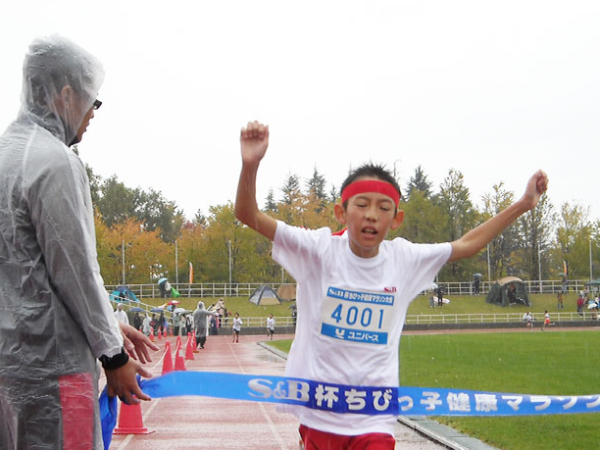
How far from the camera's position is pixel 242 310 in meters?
67.4

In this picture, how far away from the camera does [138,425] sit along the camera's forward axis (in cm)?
1052

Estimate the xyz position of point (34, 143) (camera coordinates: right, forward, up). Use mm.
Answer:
(-1014, 3150, 312)

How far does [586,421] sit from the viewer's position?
37.0 ft

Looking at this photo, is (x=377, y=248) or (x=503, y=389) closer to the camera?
(x=377, y=248)

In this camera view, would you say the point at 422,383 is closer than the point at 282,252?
No

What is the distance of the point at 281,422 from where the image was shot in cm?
1162

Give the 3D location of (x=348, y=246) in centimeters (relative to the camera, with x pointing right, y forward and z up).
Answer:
(26, 449, -12)

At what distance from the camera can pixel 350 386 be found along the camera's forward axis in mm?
4071

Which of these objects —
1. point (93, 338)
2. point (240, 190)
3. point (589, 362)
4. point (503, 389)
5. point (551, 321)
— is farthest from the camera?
point (551, 321)

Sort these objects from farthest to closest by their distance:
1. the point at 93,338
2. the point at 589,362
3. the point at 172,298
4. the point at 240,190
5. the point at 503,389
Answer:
the point at 172,298 > the point at 589,362 > the point at 503,389 > the point at 240,190 > the point at 93,338

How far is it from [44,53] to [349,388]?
2096mm

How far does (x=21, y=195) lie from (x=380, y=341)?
197 cm

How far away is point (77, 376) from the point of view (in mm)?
2993

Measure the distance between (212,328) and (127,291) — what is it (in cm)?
640

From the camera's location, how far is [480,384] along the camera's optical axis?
15.2 m

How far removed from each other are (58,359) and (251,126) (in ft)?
4.96

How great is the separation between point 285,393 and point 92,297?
155 centimetres

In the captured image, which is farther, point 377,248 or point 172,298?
point 172,298

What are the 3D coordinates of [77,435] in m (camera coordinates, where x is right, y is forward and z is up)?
(-0.81, 2.97, -0.77)

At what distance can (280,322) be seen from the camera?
59833 millimetres

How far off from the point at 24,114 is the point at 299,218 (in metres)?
75.8

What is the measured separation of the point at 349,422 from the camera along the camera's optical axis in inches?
159
